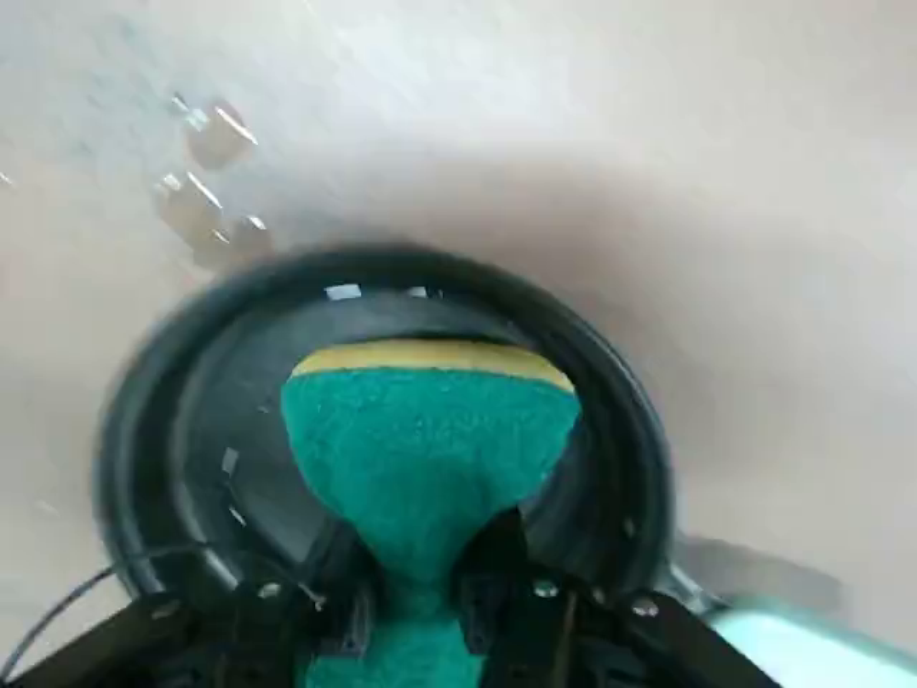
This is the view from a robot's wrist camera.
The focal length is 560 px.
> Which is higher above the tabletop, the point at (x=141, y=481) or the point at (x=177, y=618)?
The point at (x=177, y=618)
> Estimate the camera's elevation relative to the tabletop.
0.161m
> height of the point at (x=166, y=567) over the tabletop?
0.021m
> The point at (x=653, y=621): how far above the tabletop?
0.087m
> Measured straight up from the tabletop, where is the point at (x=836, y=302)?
0.000m
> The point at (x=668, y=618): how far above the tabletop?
0.086m
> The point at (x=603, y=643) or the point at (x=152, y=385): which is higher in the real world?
The point at (x=603, y=643)
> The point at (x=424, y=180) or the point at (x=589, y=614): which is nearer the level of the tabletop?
The point at (x=424, y=180)
